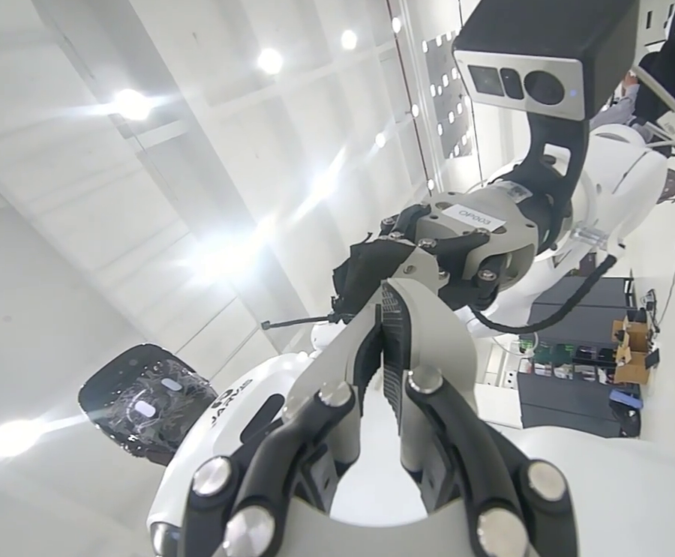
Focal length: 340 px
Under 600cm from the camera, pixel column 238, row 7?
yep

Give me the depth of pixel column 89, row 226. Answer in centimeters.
347.8

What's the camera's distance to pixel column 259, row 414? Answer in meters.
0.419

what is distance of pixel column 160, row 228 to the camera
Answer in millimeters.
3887

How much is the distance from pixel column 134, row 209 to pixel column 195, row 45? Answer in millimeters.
2010

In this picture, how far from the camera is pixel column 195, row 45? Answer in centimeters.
415.8

